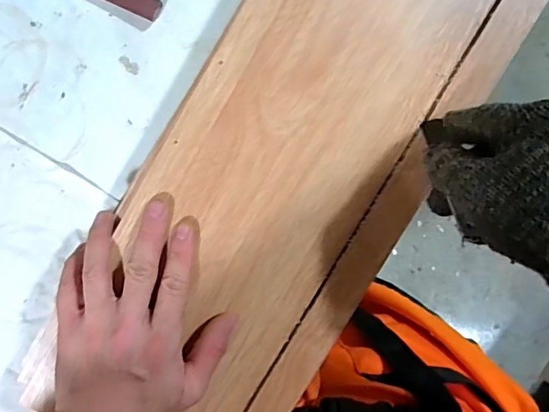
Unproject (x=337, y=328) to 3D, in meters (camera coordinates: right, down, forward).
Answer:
(0.045, 0.092, 0.369)

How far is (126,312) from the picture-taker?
1.028 ft

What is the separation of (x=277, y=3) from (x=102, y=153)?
0.183m

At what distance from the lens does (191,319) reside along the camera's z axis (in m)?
0.345

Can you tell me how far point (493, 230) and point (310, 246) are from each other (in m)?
0.127

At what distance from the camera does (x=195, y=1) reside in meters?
0.366

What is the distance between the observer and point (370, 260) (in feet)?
1.193

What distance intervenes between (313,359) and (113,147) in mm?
232

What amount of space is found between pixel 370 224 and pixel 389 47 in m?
0.127

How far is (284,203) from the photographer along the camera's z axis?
348 millimetres

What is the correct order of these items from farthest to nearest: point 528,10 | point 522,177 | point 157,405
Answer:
point 528,10 > point 157,405 > point 522,177

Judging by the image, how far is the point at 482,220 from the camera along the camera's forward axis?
10.73 inches

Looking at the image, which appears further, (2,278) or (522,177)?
(2,278)

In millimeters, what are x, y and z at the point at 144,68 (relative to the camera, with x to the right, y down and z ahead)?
(-107, -112, 371)

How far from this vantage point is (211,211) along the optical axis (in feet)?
1.116

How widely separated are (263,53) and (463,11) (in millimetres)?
146

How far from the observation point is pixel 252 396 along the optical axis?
370mm

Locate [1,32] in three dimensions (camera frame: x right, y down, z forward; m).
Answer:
(-0.216, -0.137, 0.345)

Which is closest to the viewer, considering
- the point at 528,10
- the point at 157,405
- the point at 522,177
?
the point at 522,177

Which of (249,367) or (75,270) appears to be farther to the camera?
(249,367)

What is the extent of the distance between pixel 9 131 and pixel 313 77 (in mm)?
244

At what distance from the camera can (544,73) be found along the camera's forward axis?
1302 mm
